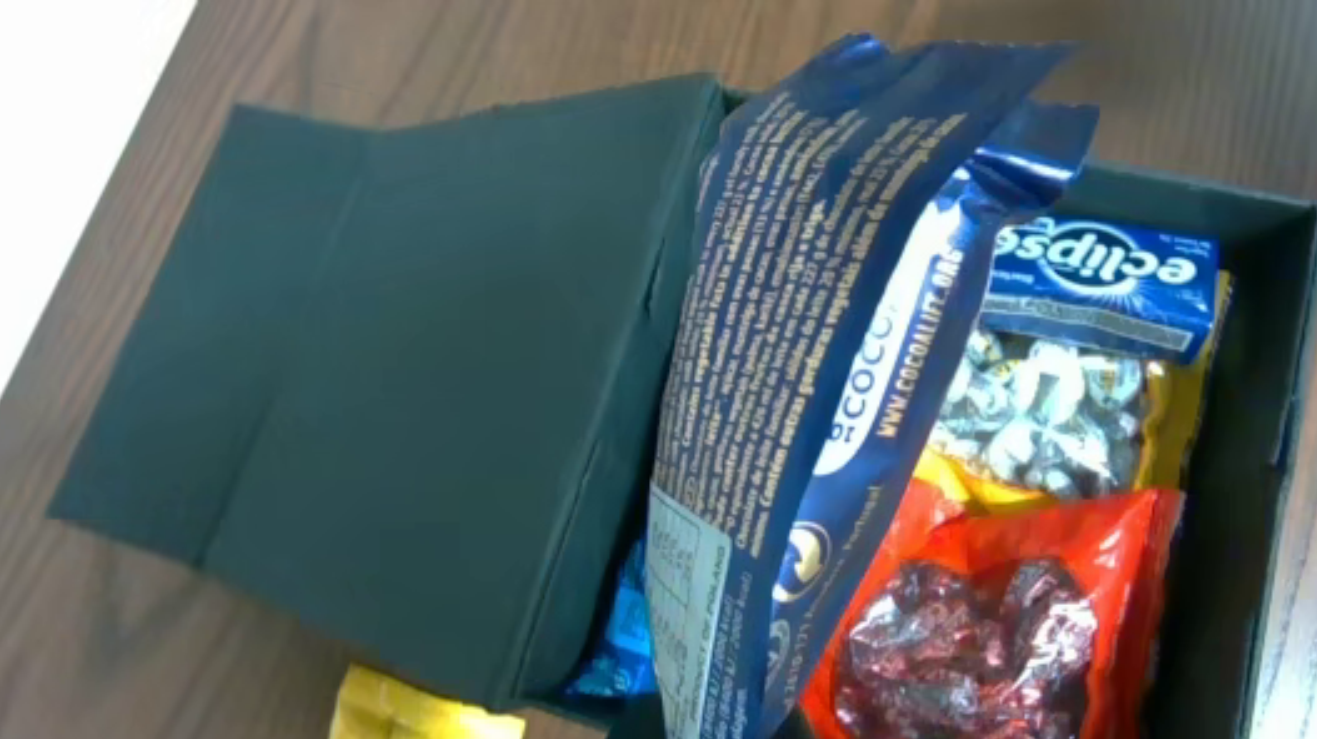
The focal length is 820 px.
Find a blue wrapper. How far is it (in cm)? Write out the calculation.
Location: (1103, 285)
Edge pixels: (1093, 345), (1114, 225)
Apparent size = √((1114 − 1093)² + (345 − 225)²) = 122 px
True size ≈ 3.8 cm
Distance from the camera = focal length × true size ÷ apparent size = 820 × 3.8 ÷ 122 = 25.5 cm
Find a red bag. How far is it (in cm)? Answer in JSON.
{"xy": [980, 675], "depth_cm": 23.8}
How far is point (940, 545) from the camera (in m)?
0.264
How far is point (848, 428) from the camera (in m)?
0.069
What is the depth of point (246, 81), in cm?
37.7
